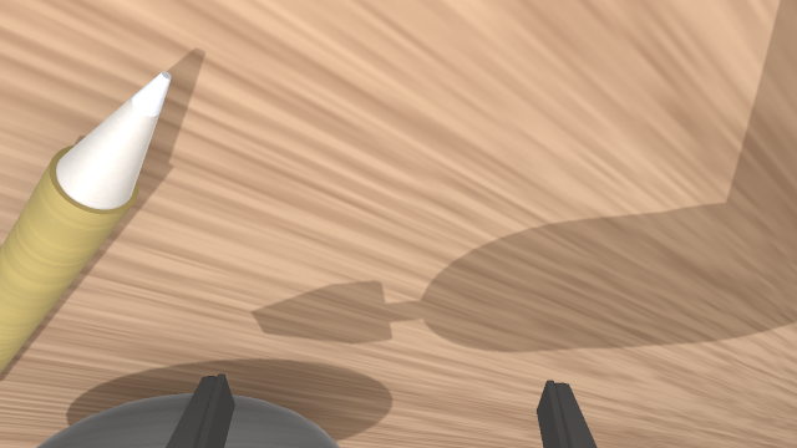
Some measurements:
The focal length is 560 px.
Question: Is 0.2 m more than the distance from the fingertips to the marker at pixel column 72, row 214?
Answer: Yes.

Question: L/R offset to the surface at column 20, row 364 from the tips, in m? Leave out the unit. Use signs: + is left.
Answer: +0.101

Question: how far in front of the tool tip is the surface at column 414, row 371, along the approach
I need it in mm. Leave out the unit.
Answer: 37

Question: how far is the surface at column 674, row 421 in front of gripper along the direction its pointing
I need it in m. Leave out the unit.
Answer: 0.083

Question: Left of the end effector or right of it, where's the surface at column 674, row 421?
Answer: right

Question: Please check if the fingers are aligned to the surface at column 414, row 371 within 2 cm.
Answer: No.

